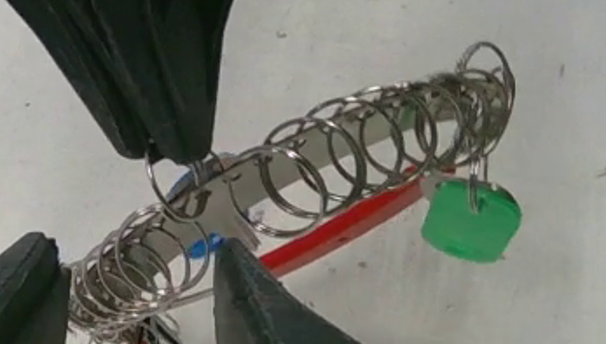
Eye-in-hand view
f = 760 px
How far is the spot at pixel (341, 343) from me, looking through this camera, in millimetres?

Somewhere near 93mm.

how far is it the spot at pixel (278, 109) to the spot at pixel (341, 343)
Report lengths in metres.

About 0.245m, straight-line.

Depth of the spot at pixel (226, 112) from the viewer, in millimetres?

The camera is 337mm from the spot at pixel (226, 112).

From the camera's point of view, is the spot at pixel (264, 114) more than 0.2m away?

yes

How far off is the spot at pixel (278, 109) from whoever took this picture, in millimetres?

I'd estimate 333mm.

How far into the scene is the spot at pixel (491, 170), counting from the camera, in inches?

The camera is 11.6in from the spot at pixel (491, 170).

